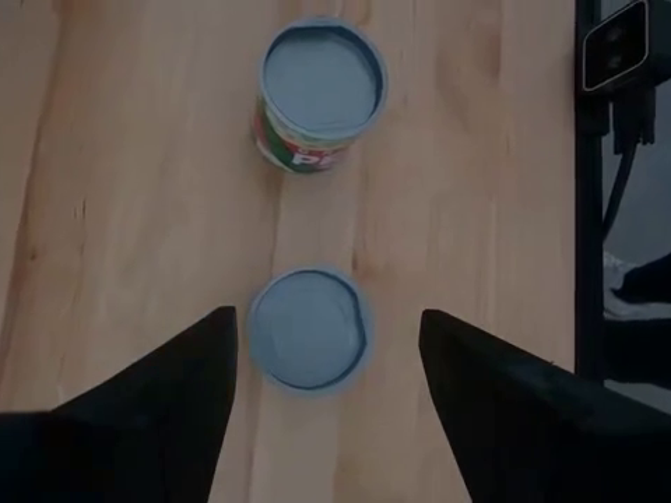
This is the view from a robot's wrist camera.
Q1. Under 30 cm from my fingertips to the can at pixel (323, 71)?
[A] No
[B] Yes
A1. B

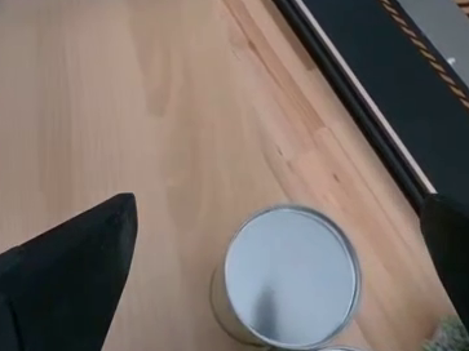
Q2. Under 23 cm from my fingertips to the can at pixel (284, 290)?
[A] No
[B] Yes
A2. B

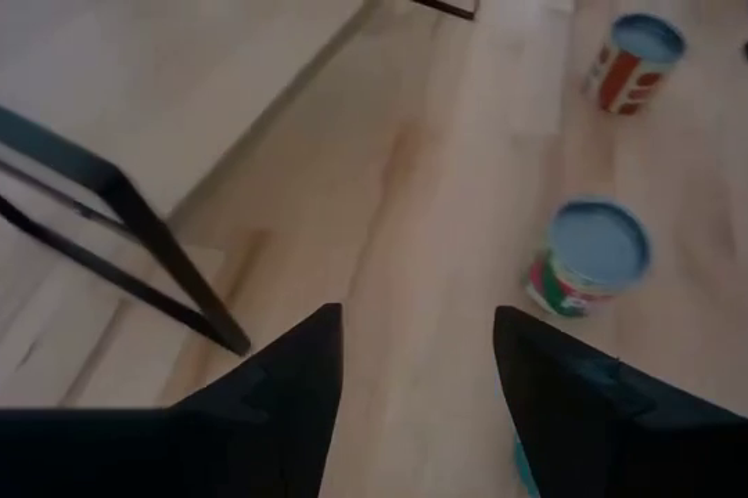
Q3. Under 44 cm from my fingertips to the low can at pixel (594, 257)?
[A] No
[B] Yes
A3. B

